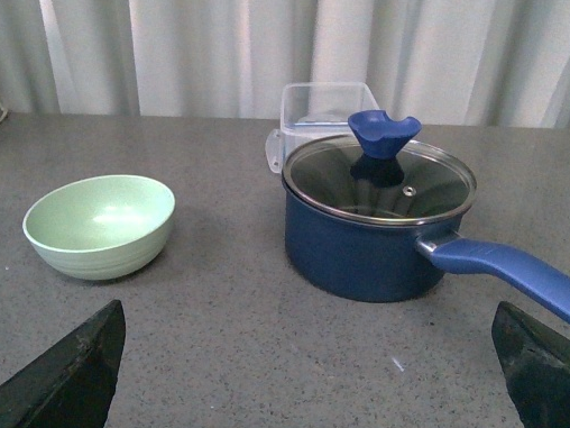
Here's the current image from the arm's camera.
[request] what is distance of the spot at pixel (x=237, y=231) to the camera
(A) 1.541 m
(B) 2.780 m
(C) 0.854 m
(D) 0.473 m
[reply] (D)
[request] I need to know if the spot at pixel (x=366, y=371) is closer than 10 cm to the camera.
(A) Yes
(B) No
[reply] (B)
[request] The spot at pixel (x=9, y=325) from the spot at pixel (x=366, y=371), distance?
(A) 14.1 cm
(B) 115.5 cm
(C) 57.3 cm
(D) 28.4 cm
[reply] (D)
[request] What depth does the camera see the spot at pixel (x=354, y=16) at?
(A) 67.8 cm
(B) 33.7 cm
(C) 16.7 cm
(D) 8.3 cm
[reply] (A)
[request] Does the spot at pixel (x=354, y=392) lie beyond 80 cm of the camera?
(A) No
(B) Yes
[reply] (A)
